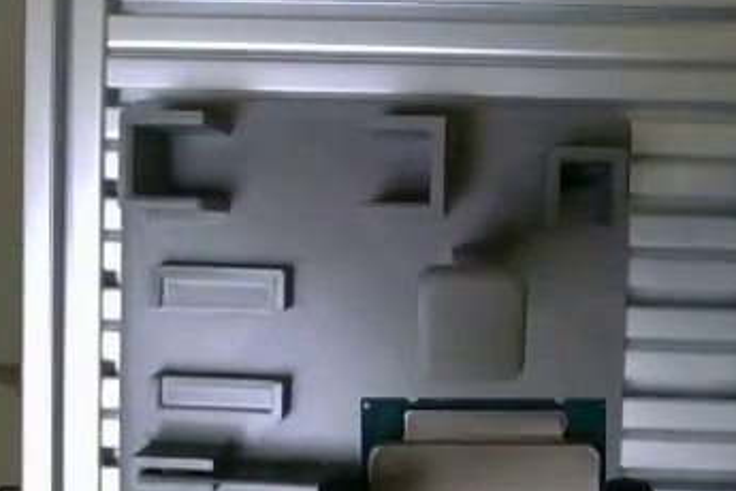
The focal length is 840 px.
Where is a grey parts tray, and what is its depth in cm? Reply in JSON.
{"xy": [329, 255], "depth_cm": 35.4}
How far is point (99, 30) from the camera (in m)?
0.36
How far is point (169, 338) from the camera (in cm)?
35.7
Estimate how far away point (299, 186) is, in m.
0.35
